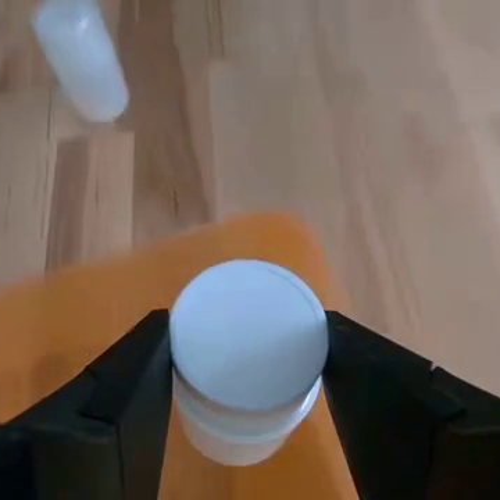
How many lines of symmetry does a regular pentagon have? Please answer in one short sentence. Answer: A regular pentagon has five lines of symmetry.
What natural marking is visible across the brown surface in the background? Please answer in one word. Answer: Woodgrain
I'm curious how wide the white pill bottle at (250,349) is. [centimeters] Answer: 3.1 centimeters
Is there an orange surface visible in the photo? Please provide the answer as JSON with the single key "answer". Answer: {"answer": "yes"}
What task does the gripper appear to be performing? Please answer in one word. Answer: Grasping
